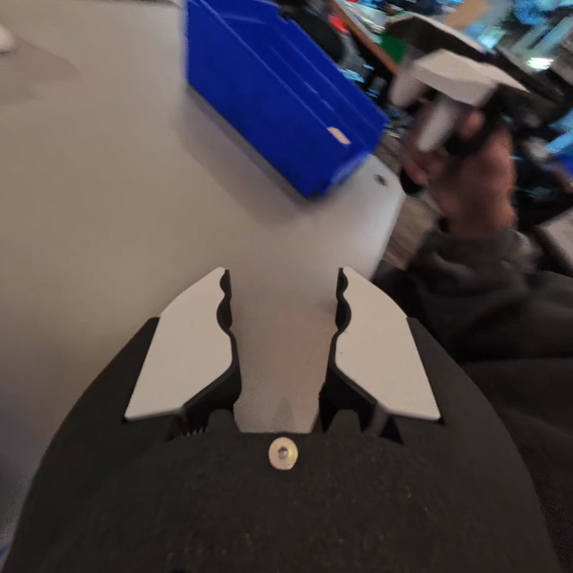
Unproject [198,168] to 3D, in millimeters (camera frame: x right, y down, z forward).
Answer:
(-113, -151, 309)

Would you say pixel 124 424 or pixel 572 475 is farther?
pixel 572 475

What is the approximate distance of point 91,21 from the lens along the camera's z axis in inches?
13.06

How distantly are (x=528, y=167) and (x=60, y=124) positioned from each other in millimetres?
1794

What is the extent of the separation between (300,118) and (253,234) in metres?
0.159

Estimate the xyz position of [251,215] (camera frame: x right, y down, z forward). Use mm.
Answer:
(-46, -94, 316)

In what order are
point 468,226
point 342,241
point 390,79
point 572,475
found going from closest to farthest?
point 572,475, point 468,226, point 342,241, point 390,79

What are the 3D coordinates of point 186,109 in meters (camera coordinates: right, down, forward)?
(-0.143, -0.255, 0.347)

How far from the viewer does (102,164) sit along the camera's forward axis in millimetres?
248

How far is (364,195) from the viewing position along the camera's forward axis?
1.574 feet

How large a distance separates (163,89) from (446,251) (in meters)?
0.441

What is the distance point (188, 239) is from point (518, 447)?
379mm

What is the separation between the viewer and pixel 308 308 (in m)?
0.292

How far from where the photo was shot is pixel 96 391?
0.213 ft

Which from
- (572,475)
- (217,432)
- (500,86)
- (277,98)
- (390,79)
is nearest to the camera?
(217,432)

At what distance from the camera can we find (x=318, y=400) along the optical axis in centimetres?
24.7

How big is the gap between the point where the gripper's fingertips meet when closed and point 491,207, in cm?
23.6

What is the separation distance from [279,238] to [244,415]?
0.211 m

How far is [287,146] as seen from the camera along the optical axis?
13.51 inches

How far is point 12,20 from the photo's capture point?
0.273m

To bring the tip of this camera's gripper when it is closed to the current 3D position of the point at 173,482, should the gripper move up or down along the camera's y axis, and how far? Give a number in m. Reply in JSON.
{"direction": "down", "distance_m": 0.046}

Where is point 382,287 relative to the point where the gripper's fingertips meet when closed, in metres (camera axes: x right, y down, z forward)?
(0.168, 0.012, 0.274)

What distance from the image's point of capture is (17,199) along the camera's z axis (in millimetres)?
200

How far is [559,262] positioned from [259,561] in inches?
28.03

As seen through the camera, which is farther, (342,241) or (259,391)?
(342,241)

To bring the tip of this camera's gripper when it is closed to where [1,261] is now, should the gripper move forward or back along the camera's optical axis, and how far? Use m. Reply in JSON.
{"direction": "forward", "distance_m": 0.035}

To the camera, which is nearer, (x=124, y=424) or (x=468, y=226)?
(x=124, y=424)
